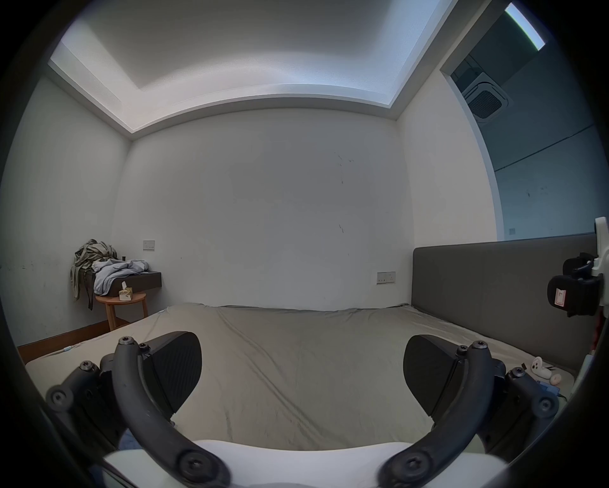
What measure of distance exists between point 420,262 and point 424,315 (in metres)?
0.419

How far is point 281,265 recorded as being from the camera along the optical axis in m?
1.373

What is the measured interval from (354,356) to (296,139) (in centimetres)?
164.2

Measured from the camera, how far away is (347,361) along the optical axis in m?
0.648

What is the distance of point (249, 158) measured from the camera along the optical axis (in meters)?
1.413

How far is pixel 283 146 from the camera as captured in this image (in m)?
1.428

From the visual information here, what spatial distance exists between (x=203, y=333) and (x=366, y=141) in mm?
1944

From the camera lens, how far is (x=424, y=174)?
121.8cm

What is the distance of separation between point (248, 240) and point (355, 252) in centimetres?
84.5

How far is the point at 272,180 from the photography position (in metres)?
1.407

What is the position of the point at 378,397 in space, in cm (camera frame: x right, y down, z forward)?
(23.2, 47.8, 40.4)

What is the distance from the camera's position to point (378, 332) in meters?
0.902

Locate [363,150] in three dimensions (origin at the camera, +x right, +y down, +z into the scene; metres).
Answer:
(0.528, -0.856, 1.446)

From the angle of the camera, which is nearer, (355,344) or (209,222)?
(355,344)

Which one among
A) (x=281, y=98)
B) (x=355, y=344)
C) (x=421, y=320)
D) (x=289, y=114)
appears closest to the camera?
(x=355, y=344)

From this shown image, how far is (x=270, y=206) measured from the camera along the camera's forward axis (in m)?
1.394

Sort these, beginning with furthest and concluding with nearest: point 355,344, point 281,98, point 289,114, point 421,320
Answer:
point 289,114
point 281,98
point 421,320
point 355,344

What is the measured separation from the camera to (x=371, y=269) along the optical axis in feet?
4.561

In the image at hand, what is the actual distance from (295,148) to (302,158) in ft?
0.392

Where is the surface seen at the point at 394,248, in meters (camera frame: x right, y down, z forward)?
(0.754, 0.032, 1.404)

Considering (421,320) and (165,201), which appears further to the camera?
(165,201)

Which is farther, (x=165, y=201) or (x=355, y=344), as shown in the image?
(x=165, y=201)

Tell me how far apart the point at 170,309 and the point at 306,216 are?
130.1 centimetres
